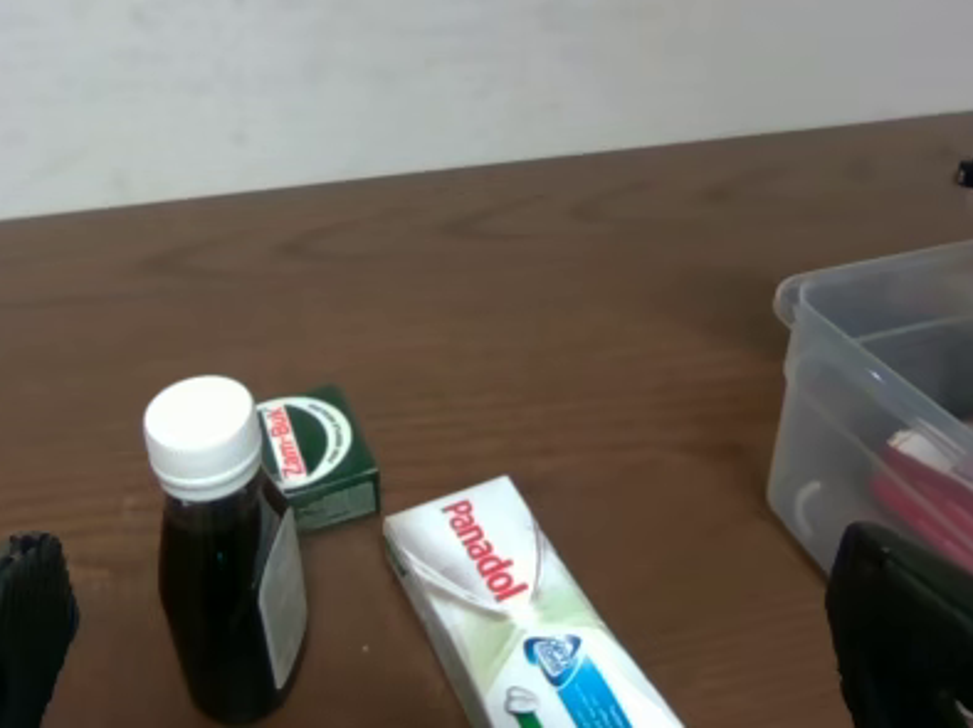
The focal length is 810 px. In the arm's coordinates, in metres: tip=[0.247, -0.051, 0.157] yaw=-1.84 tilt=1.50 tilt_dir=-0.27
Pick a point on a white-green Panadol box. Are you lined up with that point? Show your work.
White-green Panadol box: at (542, 674)
Where the gripper would land if lowered straight down: below the picture
Gap right in the picture ≈ 0.033 m
Gap up in the picture ≈ 0.077 m
Picture right, in the arm's axes = (cos(yaw), sin(yaw)) = (cos(-1.84), sin(-1.84)) = (-0.266, -0.964)
Picture up, in the arm's axes = (-sin(yaw), cos(yaw)) = (0.964, -0.266)
Move = gap right × picture right + gap up × picture up = 0.033 × (-0.266, -0.964) + 0.077 × (0.964, -0.266) = (0.065, -0.052) m
Goal = tip + move = (0.247, -0.051) + (0.065, -0.052) = (0.312, -0.103) m
Distance to move = √(0.065² + (-0.052)²) = 0.083 m
Lined up (within 0.02 m)? 0.083 ≥ 0.02, so no
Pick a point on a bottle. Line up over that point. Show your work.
Bottle: at (230, 576)
Where the gripper would land if lowered straight down: below the picture
Gap right in the picture ≈ -0.054 m
Gap up in the picture ≈ 0.084 m
Picture right, in the arm's axes = (cos(yaw), sin(yaw)) = (cos(-1.84), sin(-1.84)) = (-0.266, -0.964)
Picture up, in the arm's axes = (-sin(yaw), cos(yaw)) = (0.964, -0.266)
Move = gap right × picture right + gap up × picture up = -0.054 × (-0.266, -0.964) + 0.084 × (0.964, -0.266) = (0.095, 0.030) m
Goal = tip + move = (0.247, -0.051) + (0.095, 0.030) = (0.342, -0.021) m
Distance to move = √(0.095² + 0.030²) = 0.100 m
Lined up before the move (within 0.02 m)? 0.100 ≥ 0.02, so no
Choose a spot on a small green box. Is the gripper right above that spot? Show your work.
Small green box: at (322, 470)
Where the gripper would land if lowered straight down: below the picture
Gap right in the picture ≈ -0.041 m
Gap up in the picture ≈ 0.169 m
Picture right, in the arm's axes = (cos(yaw), sin(yaw)) = (cos(-1.84), sin(-1.84)) = (-0.266, -0.964)
Picture up, in the arm's axes = (-sin(yaw), cos(yaw)) = (0.964, -0.266)
Move = gap right × picture right + gap up × picture up = -0.041 × (-0.266, -0.964) + 0.169 × (0.964, -0.266) = (0.174, -0.005) m
Goal = tip + move = (0.247, -0.051) + (0.174, -0.005) = (0.421, -0.056) m
Distance to move = √(0.174² + (-0.005)²) = 0.174 m
Lined up (within 0.02 m)? 0.174 ≥ 0.02, so no
